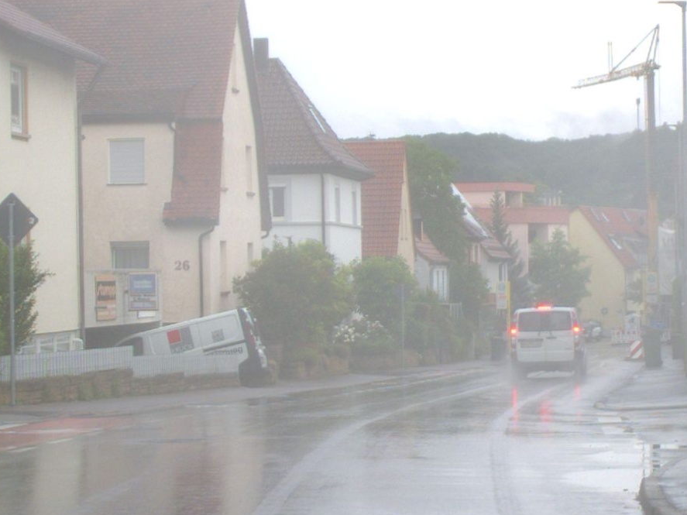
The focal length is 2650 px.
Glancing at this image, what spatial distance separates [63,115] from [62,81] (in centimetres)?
68

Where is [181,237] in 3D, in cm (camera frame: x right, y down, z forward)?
(-430, -54, 7052)

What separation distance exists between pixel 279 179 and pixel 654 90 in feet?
198

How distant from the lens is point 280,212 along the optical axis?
78.2 meters

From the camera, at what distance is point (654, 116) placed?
59.5 ft

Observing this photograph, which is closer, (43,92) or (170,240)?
(43,92)

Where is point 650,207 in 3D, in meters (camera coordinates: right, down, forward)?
(2.11, -0.34, 18.16)

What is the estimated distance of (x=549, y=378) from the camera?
67.4m

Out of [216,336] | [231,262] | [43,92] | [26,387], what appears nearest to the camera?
[26,387]

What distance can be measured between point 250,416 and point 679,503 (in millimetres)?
45574

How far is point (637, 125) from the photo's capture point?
1812 cm

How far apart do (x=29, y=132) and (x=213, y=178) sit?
19.6 metres

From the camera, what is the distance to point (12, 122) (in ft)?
165

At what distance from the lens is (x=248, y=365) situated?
192 feet

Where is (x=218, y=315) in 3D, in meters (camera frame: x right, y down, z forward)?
(-2.95, 1.37, 62.95)

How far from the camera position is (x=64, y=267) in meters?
48.7

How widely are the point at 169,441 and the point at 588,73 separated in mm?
53142

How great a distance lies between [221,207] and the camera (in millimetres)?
70257

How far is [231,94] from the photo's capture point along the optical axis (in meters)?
71.5

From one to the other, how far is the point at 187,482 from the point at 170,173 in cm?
817

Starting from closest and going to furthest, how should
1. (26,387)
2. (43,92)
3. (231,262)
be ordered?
(26,387) → (43,92) → (231,262)

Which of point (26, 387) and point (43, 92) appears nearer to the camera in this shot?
point (26, 387)
